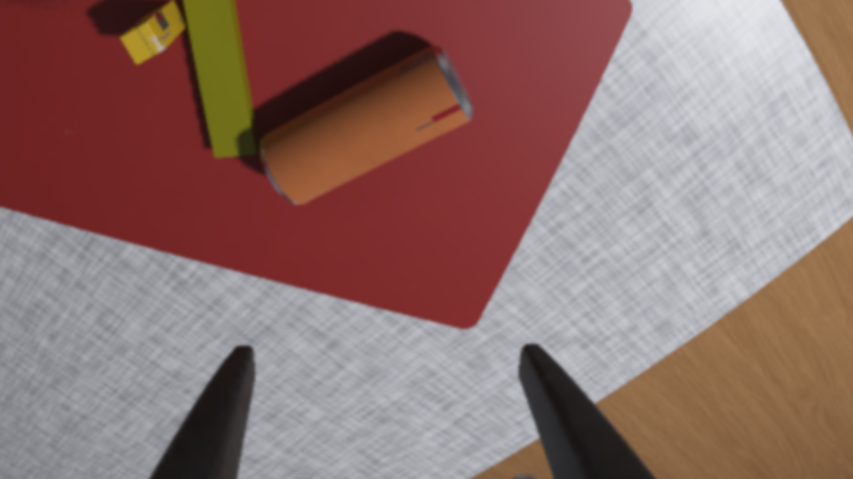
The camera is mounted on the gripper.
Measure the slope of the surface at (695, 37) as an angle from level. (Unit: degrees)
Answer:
About 0°.
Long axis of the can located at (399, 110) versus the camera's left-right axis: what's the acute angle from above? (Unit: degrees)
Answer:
About 27°.
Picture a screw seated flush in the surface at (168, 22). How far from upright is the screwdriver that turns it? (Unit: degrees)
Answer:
About 90°.
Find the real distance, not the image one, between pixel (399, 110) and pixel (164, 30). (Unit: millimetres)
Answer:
About 150 millimetres.
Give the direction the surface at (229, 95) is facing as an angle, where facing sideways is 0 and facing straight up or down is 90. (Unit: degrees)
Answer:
About 90°.
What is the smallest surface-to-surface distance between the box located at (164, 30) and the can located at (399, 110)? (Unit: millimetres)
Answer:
About 88 millimetres.
